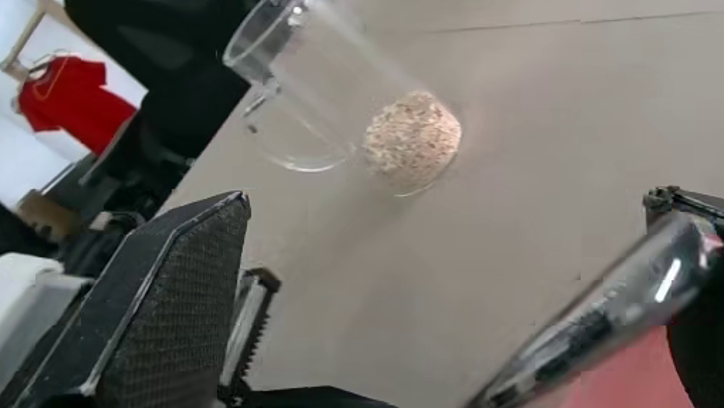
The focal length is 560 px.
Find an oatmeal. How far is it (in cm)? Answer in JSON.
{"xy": [410, 134], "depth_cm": 29.8}
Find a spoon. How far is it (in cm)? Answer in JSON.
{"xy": [599, 309], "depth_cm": 7.8}
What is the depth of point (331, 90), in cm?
28.3
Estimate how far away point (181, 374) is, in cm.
6.9
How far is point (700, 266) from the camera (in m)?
0.074
